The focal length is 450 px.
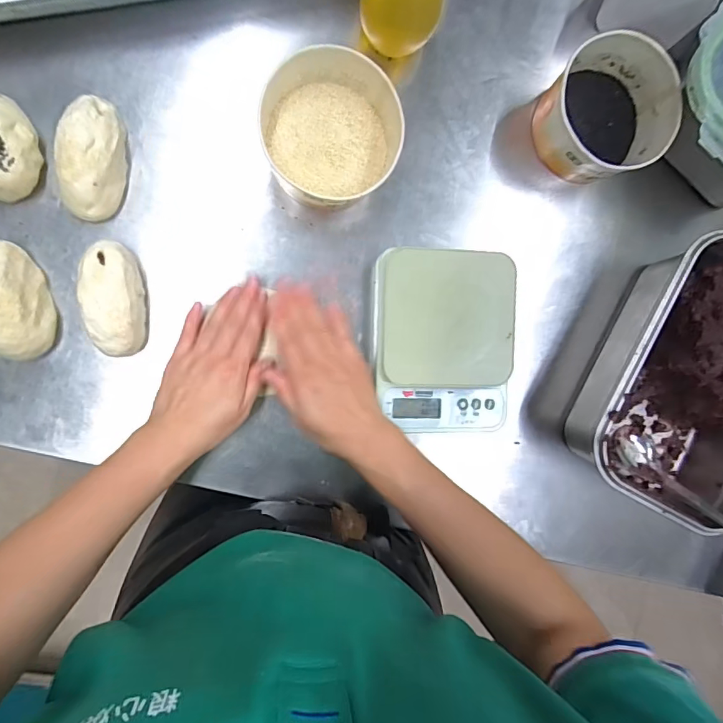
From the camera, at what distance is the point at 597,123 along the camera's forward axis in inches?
20.23

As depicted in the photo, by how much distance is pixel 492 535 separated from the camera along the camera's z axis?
0.37 m

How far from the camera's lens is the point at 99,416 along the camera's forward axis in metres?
0.45

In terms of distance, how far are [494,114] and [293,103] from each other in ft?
0.74

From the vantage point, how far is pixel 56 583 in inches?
12.54

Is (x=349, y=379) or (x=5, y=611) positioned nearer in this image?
(x=5, y=611)

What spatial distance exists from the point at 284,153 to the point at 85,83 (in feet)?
0.67

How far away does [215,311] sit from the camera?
0.44m

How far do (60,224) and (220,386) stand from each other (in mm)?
222

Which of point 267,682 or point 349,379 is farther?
point 349,379

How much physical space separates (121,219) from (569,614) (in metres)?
0.51

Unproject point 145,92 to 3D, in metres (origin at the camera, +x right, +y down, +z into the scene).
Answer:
(-0.213, -0.266, 0.448)

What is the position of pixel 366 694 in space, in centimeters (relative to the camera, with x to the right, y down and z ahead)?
(0.2, 14.0, 19.2)

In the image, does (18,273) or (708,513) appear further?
(708,513)

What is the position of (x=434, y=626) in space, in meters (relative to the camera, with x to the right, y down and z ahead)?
(0.045, 0.163, 0.279)

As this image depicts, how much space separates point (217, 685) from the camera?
186 millimetres

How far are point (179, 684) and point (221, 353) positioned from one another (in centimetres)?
27.9

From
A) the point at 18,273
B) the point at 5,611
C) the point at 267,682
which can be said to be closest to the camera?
the point at 267,682

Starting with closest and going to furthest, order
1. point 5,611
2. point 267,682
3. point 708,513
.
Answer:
point 267,682 → point 5,611 → point 708,513

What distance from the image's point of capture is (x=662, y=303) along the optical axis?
1.486ft

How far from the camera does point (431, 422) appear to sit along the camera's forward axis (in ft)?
1.61

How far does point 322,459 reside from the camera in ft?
1.59

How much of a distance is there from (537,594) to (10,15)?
2.122 feet
